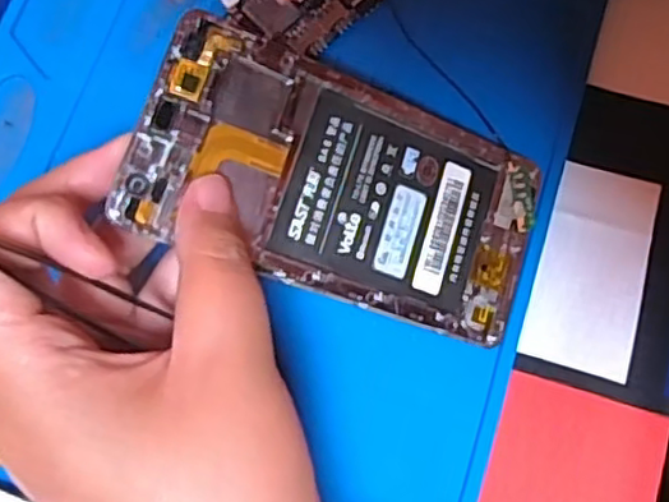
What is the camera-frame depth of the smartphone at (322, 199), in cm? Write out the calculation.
Opposite edges: (140, 115), (530, 239)
Physical size parallel to the image plane ≈ 13.5 cm
Apparent size = √((530 − 140)² + (239 − 115)²) = 409 px
Focal length ≈ 780 px
Distance from the camera = focal length × physical size ÷ apparent size = 780 × 13.5 ÷ 409 = 25.7 cm
